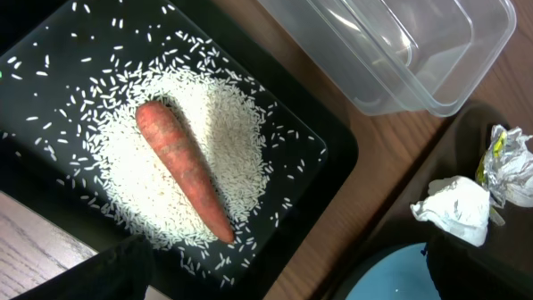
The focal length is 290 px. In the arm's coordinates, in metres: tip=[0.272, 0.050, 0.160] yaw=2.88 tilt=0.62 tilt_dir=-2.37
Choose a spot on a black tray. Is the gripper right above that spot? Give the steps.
Black tray: pixel (30, 171)
Going straight down, the gripper lands at: (220, 196)
Gap right in the picture ≈ -0.137 m
Gap up in the picture ≈ 0.021 m
Picture right, in the arm's axes = (cos(yaw), sin(yaw)) = (cos(2.88), sin(2.88)) = (-0.966, 0.259)
Picture up, in the arm's axes = (-sin(yaw), cos(yaw)) = (-0.259, -0.966)
Move = gap right * picture right + gap up * picture up = -0.137 * (-0.966, 0.259) + 0.021 * (-0.259, -0.966) = (0.127, -0.056) m
Target = tip + move = (0.272, 0.050) + (0.127, -0.056) = (0.399, -0.006) m
Distance to move = sqrt(0.127^2 + (-0.056)^2) = 0.139 m
Lined up (within 0.02 m)? 0.139 >= 0.02, so no
